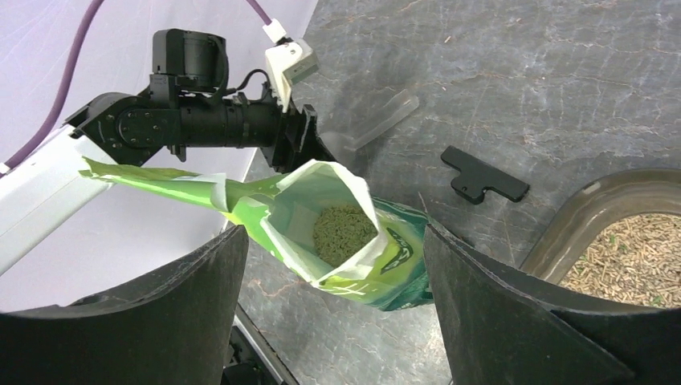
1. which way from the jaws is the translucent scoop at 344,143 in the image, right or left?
Right.
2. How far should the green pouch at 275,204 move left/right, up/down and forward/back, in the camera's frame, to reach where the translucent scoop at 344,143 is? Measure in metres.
Right by 0.051 m, then up by 0.083 m, then forward by 0.282 m.
